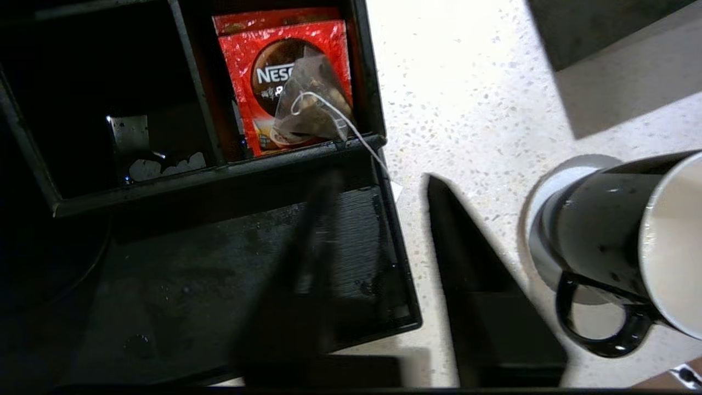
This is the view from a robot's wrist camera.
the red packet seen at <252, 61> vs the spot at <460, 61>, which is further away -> It would be the spot at <460, 61>.
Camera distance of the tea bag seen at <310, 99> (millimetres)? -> Its depth is about 181 mm.
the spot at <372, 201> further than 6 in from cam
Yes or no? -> Yes
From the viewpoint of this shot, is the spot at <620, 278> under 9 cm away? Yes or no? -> No
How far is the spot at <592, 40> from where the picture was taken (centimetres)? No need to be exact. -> Roughly 22 cm from the viewpoint.
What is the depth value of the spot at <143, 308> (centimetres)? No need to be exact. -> It's 23 cm away.
